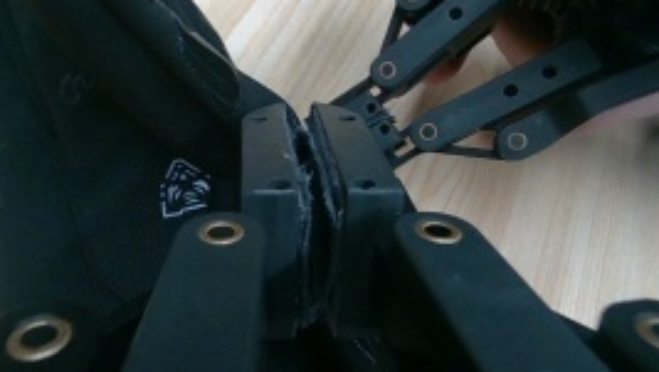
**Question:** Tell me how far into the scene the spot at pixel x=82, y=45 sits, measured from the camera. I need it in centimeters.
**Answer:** 11.8

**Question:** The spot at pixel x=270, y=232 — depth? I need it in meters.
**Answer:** 0.085

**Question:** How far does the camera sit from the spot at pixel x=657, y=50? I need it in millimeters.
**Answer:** 135

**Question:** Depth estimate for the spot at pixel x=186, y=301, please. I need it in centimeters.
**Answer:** 6.1

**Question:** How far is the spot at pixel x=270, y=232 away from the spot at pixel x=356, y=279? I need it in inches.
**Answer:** 0.6

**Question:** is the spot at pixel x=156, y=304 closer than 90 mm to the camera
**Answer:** yes

